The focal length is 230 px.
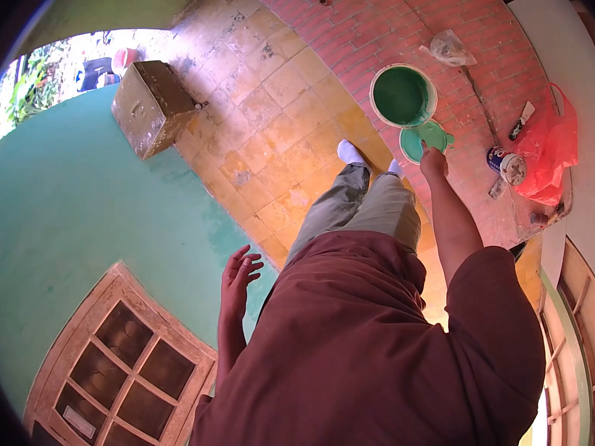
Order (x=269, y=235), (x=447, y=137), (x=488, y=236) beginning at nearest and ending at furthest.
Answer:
(x=447, y=137)
(x=488, y=236)
(x=269, y=235)

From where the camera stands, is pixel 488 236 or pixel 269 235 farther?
pixel 269 235

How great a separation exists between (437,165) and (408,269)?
0.279m

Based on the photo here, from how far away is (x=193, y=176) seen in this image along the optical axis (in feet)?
4.978

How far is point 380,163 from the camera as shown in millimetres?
1123

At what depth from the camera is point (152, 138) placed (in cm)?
110.4

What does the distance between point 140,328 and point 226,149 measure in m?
1.183

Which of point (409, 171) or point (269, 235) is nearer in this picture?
point (409, 171)

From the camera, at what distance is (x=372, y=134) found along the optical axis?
106.1cm

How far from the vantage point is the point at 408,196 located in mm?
626

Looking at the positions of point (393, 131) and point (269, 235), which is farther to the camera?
point (269, 235)

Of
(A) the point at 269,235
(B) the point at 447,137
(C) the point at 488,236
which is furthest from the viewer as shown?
(A) the point at 269,235

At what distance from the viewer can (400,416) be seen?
11.3cm

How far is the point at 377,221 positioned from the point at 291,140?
0.875m

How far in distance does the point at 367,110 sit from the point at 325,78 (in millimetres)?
480

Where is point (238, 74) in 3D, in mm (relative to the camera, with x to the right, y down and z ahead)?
(-353, -858, 1085)

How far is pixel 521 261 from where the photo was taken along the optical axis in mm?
989

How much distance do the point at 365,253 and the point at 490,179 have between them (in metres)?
0.699

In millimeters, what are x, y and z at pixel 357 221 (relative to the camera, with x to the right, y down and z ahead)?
(150, -4, 557)

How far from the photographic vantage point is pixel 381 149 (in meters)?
1.087

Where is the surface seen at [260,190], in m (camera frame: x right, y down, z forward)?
(-0.238, -0.210, 1.466)

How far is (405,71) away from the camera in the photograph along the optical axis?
0.794 m

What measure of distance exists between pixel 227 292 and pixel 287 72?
3.682ft
